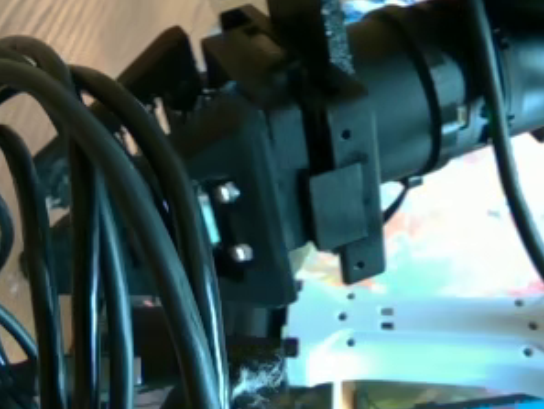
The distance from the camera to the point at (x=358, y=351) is 39.0 cm.
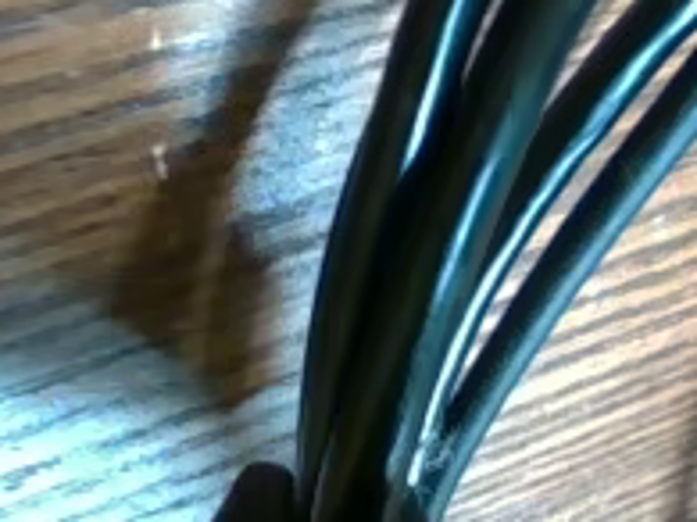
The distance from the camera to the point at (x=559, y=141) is 9.1 cm.
